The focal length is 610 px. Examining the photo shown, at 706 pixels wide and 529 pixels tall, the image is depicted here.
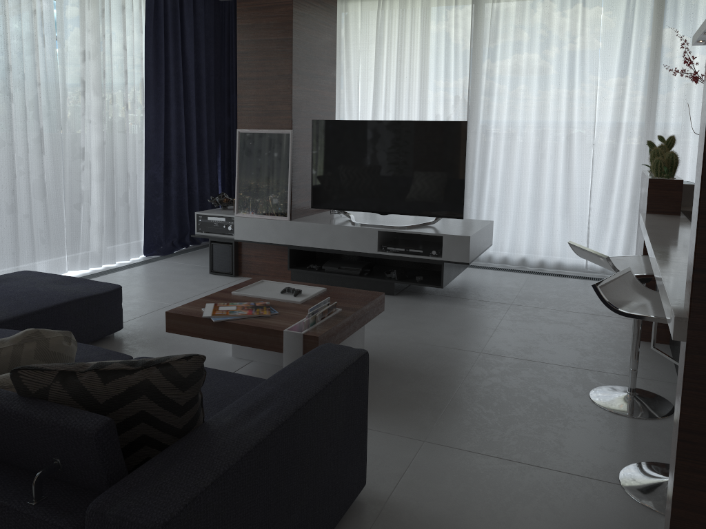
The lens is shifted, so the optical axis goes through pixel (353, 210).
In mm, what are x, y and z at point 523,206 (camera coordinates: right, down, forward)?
(1546, -29, 5517)

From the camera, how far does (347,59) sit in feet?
19.8

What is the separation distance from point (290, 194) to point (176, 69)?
2.10 meters

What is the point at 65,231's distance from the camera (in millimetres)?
4846

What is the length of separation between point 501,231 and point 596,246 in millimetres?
814

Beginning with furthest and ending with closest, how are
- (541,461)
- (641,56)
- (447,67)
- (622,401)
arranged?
(447,67) > (641,56) > (622,401) > (541,461)

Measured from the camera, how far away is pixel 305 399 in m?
1.57

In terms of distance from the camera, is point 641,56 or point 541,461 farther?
point 641,56

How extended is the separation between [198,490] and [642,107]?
4956mm

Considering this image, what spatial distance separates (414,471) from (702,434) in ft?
3.29

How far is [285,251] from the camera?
15.8 feet

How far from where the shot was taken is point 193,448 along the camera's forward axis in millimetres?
1301

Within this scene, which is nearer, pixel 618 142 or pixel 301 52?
pixel 301 52

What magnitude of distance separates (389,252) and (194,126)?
2775 millimetres

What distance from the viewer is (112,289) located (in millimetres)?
3434

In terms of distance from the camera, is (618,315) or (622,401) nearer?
(622,401)

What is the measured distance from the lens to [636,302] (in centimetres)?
208

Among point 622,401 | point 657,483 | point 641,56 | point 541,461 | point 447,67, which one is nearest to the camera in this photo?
point 657,483

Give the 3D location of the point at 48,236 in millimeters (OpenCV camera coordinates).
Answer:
(-2337, 203, 4675)

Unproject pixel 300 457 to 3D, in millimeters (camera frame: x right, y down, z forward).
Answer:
(-132, 630, 1549)

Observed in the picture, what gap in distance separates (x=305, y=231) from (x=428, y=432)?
244cm

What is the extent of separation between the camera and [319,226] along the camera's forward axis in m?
4.62

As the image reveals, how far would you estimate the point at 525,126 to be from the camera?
5415 millimetres
